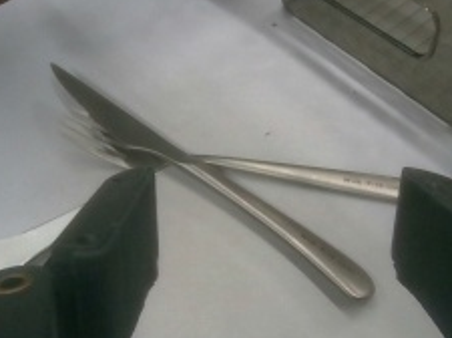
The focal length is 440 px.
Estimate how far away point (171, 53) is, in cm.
28.7
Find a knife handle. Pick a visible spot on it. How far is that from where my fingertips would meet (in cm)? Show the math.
Where the fingertips would meet: pixel (271, 192), depth ≈ 11.2 cm
Knife handle: pixel (338, 268), depth ≈ 18.9 cm
Ahead = object depth - fingertip depth = 18.9 - 11.2 = 7.7 cm
Right of the fingertips ≈ 3.5 cm
Down from the fingertips ≈ 3.7 cm
Straight-line distance = sqrt(ahead^2 + right^2 + down^2) = sqrt(7.7^2 + 3.5^2 + 3.7^2) = 9.2 cm
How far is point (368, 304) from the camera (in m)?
0.19
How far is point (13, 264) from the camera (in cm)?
21.5
